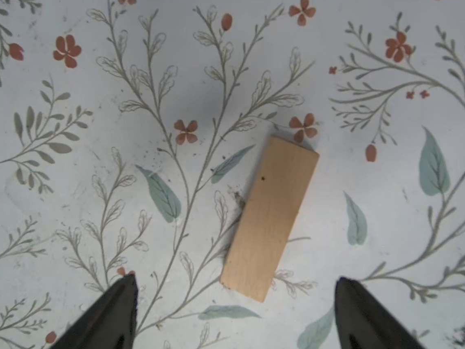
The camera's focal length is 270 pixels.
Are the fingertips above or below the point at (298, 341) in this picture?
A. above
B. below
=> A. above
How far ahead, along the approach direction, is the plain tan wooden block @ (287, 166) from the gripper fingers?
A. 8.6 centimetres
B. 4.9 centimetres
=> B. 4.9 centimetres
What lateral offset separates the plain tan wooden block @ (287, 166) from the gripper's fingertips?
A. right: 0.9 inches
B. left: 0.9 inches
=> A. right: 0.9 inches
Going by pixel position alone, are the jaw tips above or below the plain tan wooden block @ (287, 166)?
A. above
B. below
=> B. below
